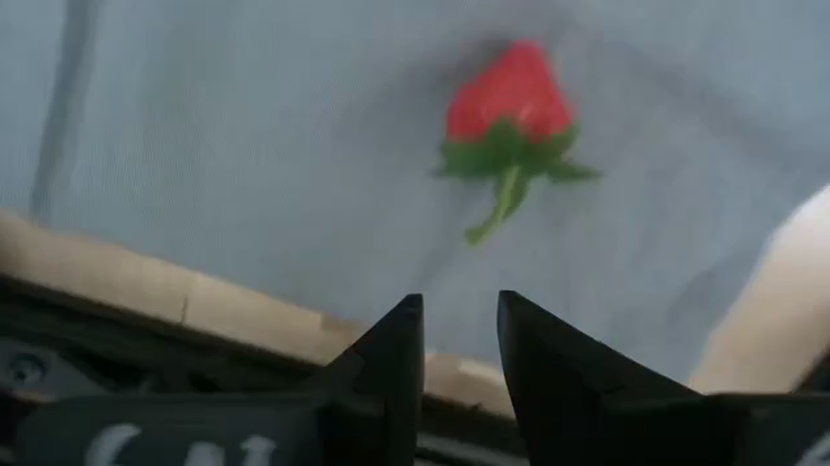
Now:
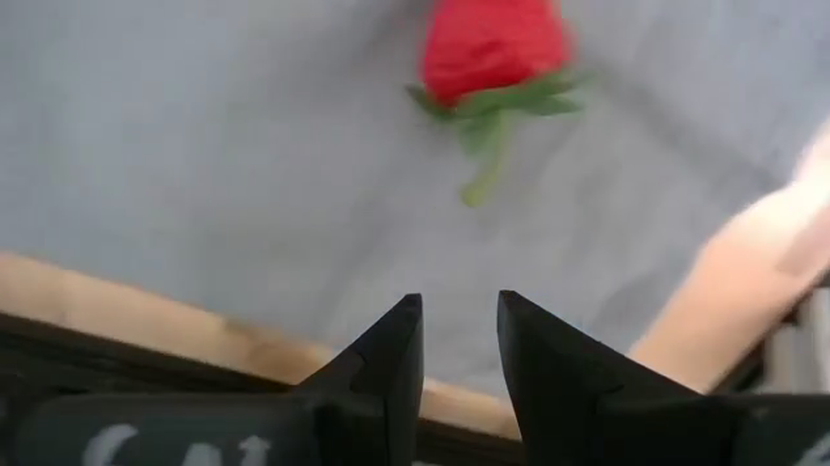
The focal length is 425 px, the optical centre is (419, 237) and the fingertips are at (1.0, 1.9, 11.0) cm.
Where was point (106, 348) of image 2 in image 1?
[222, 341]
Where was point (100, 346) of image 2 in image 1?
[214, 341]
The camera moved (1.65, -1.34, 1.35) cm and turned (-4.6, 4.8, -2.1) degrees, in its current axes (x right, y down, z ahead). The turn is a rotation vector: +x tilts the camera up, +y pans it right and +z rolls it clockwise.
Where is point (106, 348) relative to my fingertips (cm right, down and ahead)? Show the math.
In image 1: (222, 341)
Lens distortion: small
Without the rotation = (222, 341) rotated by (4.6, -4.8, 2.1) degrees = (177, 301)
Parallax in x = 177 - 106 = 71 px
Pixels from centre = 177 - 419 = -242 px
Depth = (focal length * move right - pixels from centre * move ahead) / parallax = (425 * 1.65 - (-242) * 1.35) / 71 = (701.25 - (-326.7)) / 71 = 1027.95 / 71 = 14.5 cm
Right of the camera ~ -10.8 cm
Down from the camera ~ 3.9 cm
Offset = (right, down, depth) - fingertips = (-10.8, 3.9, 14.5) - (1.0, 1.9, 11.0) = (-11.8, 2.0, 3.5) cm
Between the fingers? no
